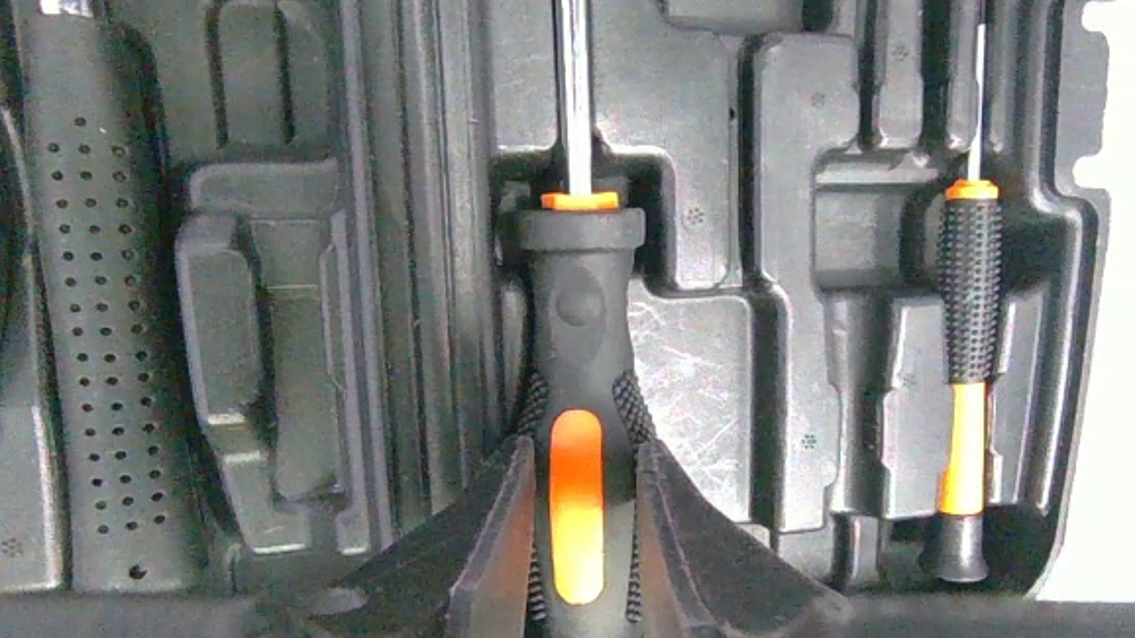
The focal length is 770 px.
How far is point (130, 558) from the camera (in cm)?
13.8
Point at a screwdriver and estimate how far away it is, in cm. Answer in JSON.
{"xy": [971, 246], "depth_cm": 16.6}
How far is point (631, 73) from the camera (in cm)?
14.2
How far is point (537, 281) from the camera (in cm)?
13.9
